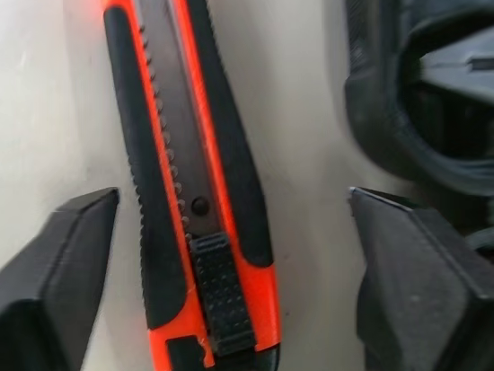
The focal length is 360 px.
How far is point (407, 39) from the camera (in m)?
0.087
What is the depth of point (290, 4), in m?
0.114
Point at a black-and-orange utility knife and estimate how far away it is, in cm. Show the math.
Location: (209, 279)
Edge pixels: (134, 178), (253, 161)
Apparent size = sqrt((253 - 134)^2 + (178 - 161)^2) = 120 px
Real size: about 3.2 cm
Distance = focal length * real size / apparent size = 360 * 3.2 / 120 = 9.6 cm
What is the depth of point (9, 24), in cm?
10.2
